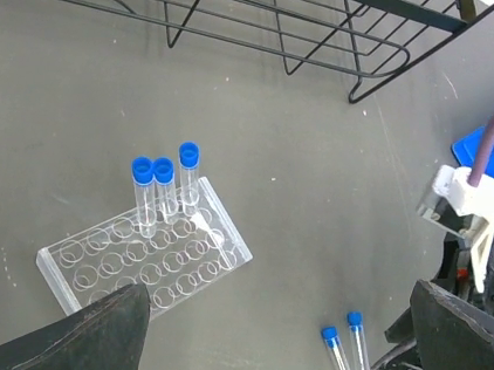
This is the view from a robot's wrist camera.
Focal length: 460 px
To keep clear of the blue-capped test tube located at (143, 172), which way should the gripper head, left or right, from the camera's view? Right.
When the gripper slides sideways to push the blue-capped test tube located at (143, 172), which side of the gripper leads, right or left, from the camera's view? Left.
